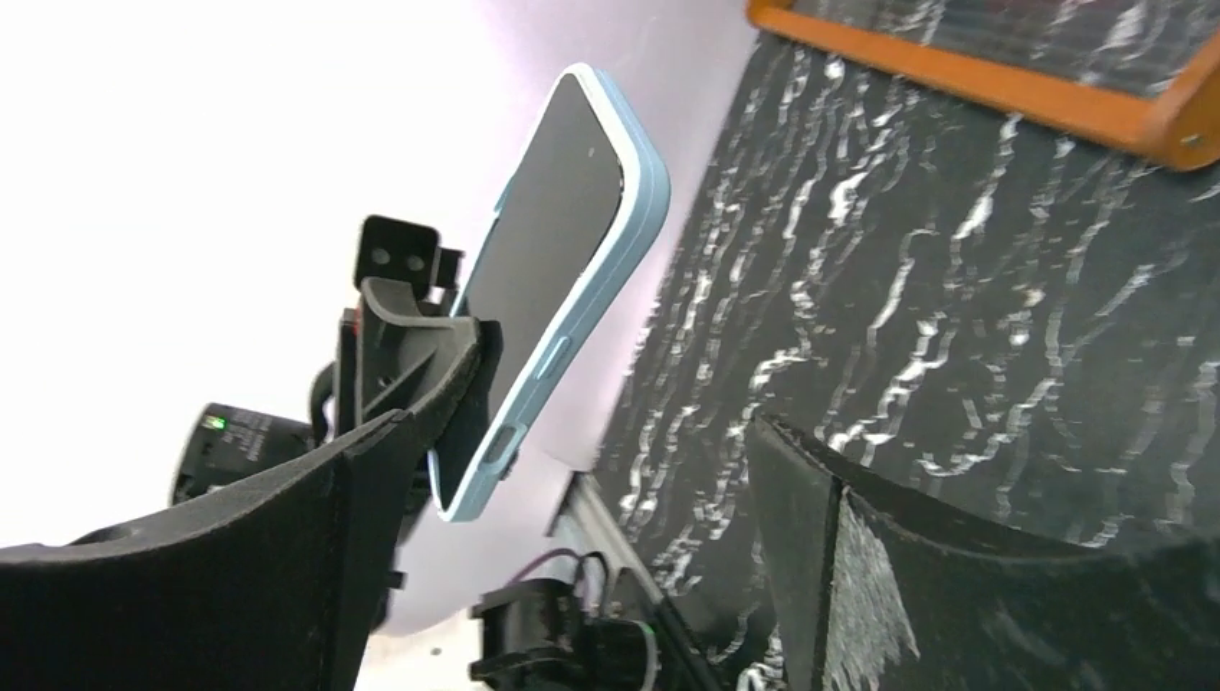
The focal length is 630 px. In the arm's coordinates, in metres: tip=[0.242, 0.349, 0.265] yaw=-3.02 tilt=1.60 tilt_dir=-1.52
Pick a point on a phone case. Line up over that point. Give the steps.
Phone case: pixel (646, 176)
Where the gripper would land: (1174, 602)
Gap right in the picture: about 0.048 m (measured in the arm's xy plane; from this camera angle, the point appears left of the landing spot)
Gap up in the picture: about 0.035 m
Picture right, in the arm's axes = (cos(yaw), sin(yaw)) = (cos(-3.02), sin(-3.02)) = (-0.993, -0.121)
Picture up, in the arm's axes = (-sin(yaw), cos(yaw)) = (0.121, -0.993)
Move = gap right * picture right + gap up * picture up = 0.048 * (-0.993, -0.121) + 0.035 * (0.121, -0.993) = (-0.043, -0.041) m
Target = tip + move = (0.242, 0.349) + (-0.043, -0.041) = (0.199, 0.308) m
Length of the move = sqrt((-0.043)^2 + (-0.041)^2) = 0.059 m
Lined up before moving (within 0.02 m)? 0.059 >= 0.02, so no
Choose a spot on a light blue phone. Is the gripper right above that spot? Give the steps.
Light blue phone: pixel (581, 208)
Where the gripper would land: (1174, 602)
Gap right in the picture: about 0.027 m (measured in the arm's xy plane; from this camera angle, the point appears left of the landing spot)
Gap up in the picture: about 0.046 m
Picture right, in the arm's axes = (cos(yaw), sin(yaw)) = (cos(-3.02), sin(-3.02)) = (-0.993, -0.121)
Picture up, in the arm's axes = (-sin(yaw), cos(yaw)) = (0.121, -0.993)
Move = gap right * picture right + gap up * picture up = 0.027 * (-0.993, -0.121) + 0.046 * (0.121, -0.993) = (-0.021, -0.049) m
Target = tip + move = (0.242, 0.349) + (-0.021, -0.049) = (0.221, 0.300) m
Length of the move = sqrt((-0.021)^2 + (-0.049)^2) = 0.053 m
Lined up (within 0.02 m)? 0.053 >= 0.02, so no
